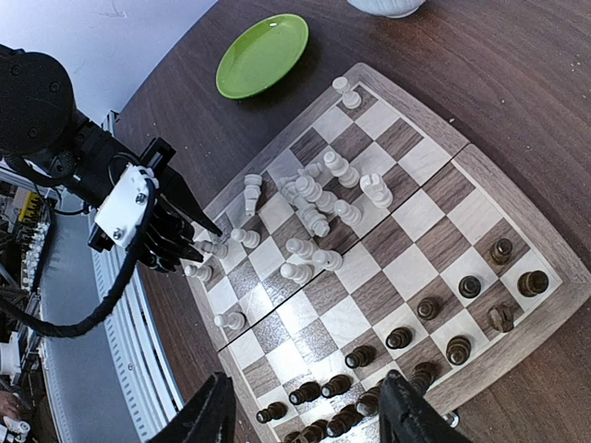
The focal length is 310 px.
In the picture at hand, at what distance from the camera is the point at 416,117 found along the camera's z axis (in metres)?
0.238

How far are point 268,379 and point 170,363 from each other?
17.0cm

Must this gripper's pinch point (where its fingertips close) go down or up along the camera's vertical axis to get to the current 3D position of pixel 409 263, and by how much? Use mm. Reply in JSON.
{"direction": "up", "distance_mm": 23}

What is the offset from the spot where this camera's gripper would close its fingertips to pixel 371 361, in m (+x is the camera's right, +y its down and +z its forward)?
(0.050, 0.048, 0.114)

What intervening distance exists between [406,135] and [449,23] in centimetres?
16.8

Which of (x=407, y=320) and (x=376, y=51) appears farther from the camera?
(x=376, y=51)

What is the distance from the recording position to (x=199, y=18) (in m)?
0.567

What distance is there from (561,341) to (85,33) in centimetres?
89.8

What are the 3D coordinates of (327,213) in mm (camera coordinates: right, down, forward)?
(22, -4, 257)

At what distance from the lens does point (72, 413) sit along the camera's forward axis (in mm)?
448

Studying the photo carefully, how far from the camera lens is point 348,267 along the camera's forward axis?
235 mm

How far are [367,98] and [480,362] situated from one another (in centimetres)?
23.5

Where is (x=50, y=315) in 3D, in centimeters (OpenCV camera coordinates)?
(-62.7, 24.2, 58.8)

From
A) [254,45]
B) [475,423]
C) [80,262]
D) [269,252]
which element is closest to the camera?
[475,423]

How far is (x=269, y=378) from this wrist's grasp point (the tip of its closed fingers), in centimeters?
17.2

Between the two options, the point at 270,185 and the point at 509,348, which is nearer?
the point at 509,348

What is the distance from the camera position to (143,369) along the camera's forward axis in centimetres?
35.9

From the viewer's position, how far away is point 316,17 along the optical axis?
373 mm

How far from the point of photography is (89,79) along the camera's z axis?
0.578m

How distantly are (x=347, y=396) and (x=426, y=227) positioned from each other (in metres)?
0.138

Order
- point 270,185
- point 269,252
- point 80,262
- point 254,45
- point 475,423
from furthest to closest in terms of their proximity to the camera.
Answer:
point 80,262
point 254,45
point 270,185
point 269,252
point 475,423

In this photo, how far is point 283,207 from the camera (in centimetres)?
28.1

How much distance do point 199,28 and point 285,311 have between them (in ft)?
1.958

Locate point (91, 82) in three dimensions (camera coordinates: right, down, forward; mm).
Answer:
(-498, -326, 586)

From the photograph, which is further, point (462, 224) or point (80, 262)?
point (80, 262)

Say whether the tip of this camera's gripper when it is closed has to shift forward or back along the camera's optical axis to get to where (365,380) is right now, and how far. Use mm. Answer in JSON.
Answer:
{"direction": "forward", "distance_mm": 112}

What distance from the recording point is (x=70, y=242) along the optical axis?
1.940ft
